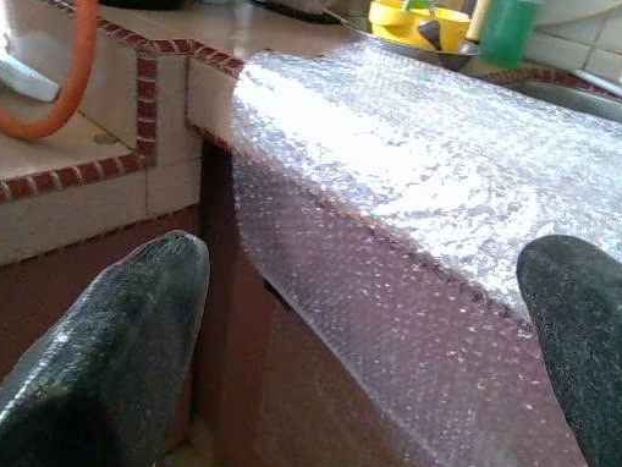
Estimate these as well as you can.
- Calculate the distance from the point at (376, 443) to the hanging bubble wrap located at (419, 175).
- The straight-line distance between the point at (376, 443) and the hanging bubble wrap located at (419, 175) is 30.0 cm.
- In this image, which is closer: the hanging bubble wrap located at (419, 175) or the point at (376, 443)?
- Of the hanging bubble wrap located at (419, 175) and the point at (376, 443), the lower depth value goes to the hanging bubble wrap located at (419, 175).
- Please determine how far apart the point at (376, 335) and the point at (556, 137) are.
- A straight line from the point at (376, 335) to the point at (556, 137) would be 19.8 cm long.
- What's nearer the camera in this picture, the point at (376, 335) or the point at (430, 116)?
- From the camera's viewpoint, the closer of the point at (376, 335) and the point at (430, 116) is the point at (430, 116).
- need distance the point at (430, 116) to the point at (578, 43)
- The straight-line distance between the point at (430, 116) and the point at (578, 43) is 56.0 cm.
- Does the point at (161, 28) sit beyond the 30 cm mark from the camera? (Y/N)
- Y
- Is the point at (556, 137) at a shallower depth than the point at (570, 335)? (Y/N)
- N
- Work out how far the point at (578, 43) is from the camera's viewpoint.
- From the look of it, the point at (578, 43) is 73.7 cm from the camera.
